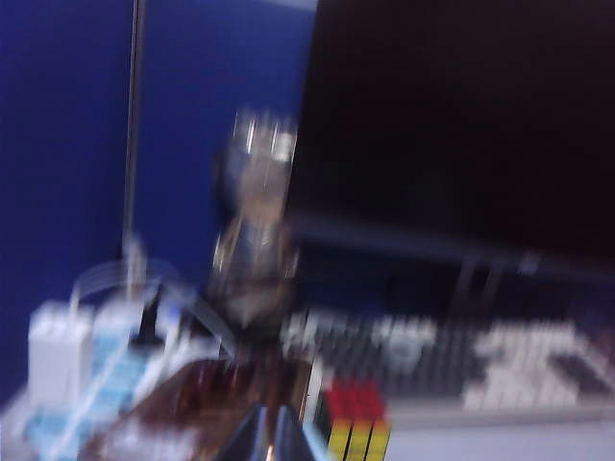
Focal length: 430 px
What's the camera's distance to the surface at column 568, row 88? 49 cm.
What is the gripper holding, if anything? Nothing that can be clearly seen.
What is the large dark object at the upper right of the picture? It looks like a monitor or screen, seen at an angle.
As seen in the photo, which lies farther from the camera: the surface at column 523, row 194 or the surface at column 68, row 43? The surface at column 523, row 194.
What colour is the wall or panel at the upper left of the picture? It is dark blue.
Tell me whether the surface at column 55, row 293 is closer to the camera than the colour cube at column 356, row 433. No.
